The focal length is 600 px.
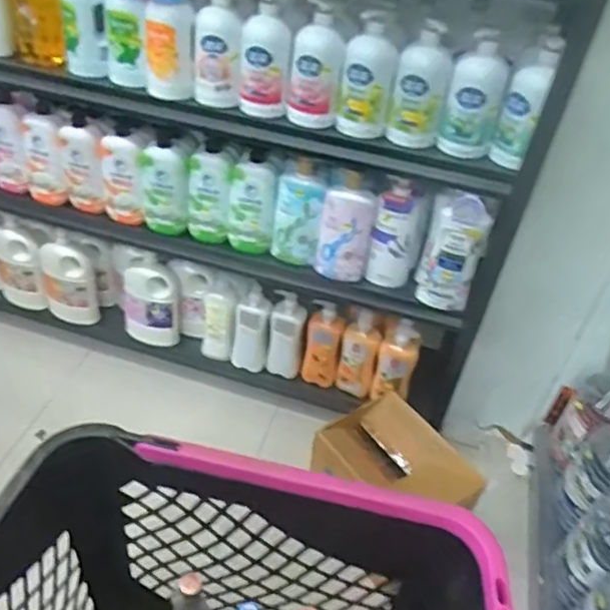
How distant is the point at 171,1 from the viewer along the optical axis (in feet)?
3.52

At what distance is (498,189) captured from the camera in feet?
3.82

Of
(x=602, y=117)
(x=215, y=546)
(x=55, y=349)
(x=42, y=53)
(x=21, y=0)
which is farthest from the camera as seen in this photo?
(x=55, y=349)

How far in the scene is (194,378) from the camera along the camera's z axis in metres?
1.72

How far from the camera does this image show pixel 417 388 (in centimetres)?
160.9

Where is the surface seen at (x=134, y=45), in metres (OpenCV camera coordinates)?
(-0.320, -0.487, 1.131)

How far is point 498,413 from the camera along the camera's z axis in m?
1.68

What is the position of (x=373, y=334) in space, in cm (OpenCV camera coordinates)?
(17.3, 7.4, 152.9)

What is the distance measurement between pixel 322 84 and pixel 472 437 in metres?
1.10

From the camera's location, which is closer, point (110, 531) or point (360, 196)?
point (110, 531)

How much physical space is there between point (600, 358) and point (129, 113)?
1.23m

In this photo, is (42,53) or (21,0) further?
(42,53)

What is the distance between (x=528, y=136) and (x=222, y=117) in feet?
1.94

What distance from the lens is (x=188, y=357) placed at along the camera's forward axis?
1.71 m

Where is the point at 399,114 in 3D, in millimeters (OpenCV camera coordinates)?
(173, -350, 1112)

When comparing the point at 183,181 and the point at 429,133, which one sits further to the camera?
the point at 183,181

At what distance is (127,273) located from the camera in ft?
5.32

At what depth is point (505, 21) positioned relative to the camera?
44.70 inches

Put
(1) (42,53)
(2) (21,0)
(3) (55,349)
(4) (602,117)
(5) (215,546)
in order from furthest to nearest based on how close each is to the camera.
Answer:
(3) (55,349) > (1) (42,53) > (2) (21,0) > (4) (602,117) > (5) (215,546)

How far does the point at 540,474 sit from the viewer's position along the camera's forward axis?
1508mm

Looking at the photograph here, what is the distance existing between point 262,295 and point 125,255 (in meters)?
0.40

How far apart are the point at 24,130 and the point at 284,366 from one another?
0.85m

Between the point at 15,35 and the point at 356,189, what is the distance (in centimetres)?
74.8
